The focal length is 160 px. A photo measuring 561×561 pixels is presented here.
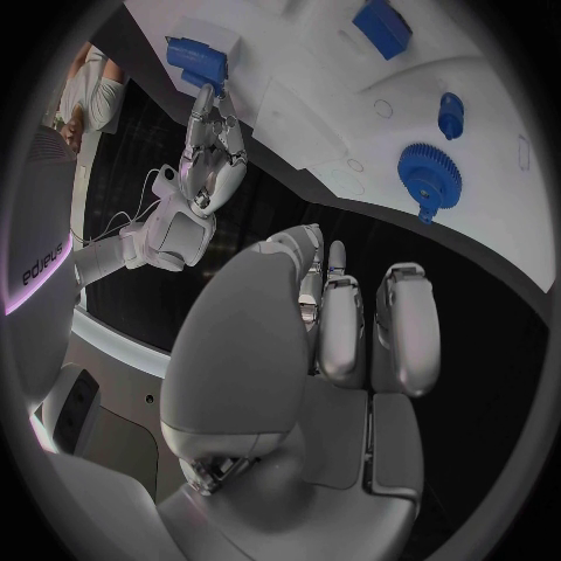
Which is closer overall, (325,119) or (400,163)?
(400,163)

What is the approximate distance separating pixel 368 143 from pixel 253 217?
0.961 metres

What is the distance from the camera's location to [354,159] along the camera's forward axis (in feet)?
0.538

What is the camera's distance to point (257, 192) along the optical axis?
37.38 inches

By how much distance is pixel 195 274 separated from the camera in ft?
3.424

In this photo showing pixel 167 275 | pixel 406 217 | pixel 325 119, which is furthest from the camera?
pixel 167 275

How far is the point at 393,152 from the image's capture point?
0.109 meters

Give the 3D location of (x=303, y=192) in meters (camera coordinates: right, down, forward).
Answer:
(0.069, -0.246, 0.508)

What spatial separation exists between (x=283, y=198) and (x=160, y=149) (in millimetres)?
826

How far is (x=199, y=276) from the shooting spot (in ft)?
3.470

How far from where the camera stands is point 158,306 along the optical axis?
3.426ft

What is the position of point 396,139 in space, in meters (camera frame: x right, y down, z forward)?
(0.096, -0.097, 0.092)

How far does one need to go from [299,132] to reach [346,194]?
0.163m

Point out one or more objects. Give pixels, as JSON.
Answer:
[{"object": "blue gear", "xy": [429, 175]}]

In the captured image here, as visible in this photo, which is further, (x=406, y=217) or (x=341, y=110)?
(x=406, y=217)

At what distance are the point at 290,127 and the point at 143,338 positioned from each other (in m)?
1.730

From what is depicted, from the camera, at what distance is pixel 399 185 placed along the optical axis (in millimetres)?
147

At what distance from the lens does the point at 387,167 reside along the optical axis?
0.445 feet
